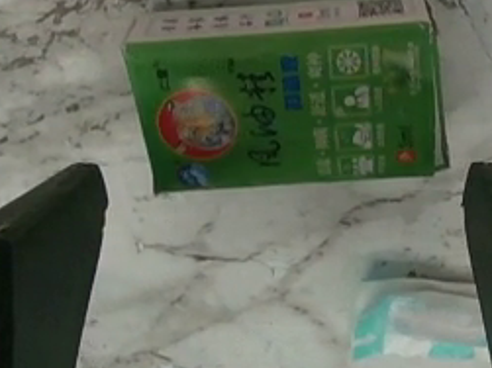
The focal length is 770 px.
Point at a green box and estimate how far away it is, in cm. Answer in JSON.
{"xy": [304, 91], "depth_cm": 14.0}
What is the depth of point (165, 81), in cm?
14.0
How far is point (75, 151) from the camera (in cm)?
17.4
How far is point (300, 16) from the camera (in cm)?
14.3
